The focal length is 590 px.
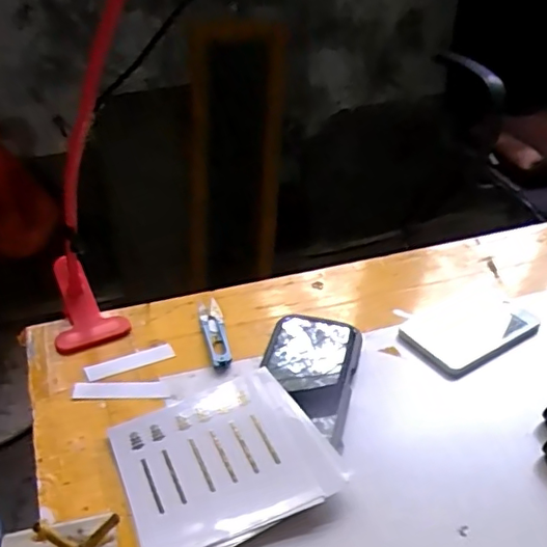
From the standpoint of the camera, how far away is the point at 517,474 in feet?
1.53

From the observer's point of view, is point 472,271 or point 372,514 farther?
point 472,271

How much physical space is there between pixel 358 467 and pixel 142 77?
1.17 meters

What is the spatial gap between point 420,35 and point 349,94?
0.679 ft

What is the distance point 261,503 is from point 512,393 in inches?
9.86

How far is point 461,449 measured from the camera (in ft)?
1.58

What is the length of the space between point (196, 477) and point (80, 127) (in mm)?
268

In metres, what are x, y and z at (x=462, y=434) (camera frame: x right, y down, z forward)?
(0.154, 0.134, 0.496)

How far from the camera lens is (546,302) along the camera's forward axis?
62.2 cm

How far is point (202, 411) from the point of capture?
0.49 m

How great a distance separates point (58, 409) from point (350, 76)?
129.8 cm

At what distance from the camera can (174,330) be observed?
0.58 meters

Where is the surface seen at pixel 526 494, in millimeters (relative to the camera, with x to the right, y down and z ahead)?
(189, 167, 454)

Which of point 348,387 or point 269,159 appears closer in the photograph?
point 348,387

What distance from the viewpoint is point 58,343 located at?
1.812 ft

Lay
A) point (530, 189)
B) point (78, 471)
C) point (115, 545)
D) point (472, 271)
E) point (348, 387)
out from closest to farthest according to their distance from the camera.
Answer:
point (115, 545), point (78, 471), point (348, 387), point (472, 271), point (530, 189)

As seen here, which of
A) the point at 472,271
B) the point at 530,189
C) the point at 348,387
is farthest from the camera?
the point at 530,189

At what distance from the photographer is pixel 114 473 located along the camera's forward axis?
445 mm

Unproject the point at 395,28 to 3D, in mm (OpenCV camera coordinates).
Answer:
(281, -571, 1505)

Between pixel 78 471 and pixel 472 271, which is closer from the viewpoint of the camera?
pixel 78 471

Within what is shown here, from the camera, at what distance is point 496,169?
138.8 cm

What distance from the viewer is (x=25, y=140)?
1419 millimetres

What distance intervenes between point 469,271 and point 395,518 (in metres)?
0.32
